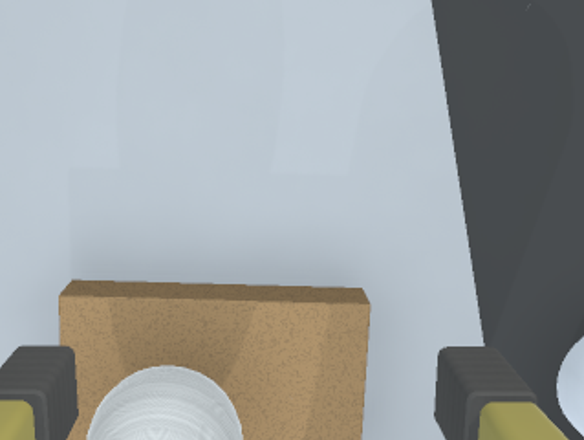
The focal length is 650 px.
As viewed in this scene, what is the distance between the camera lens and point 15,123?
11.82 inches

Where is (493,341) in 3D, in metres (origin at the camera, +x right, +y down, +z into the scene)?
(0.103, 0.062, 0.342)

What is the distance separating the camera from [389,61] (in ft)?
1.004

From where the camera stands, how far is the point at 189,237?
31.8cm

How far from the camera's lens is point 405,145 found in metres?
0.315

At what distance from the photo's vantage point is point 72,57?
0.295m

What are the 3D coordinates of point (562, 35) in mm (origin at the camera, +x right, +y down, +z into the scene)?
(127, -87, 310)

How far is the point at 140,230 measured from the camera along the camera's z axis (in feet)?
1.036

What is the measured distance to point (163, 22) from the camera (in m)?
0.295

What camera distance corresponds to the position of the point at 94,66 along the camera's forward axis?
0.974 feet

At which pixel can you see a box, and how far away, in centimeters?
[248, 351], 30.7 centimeters
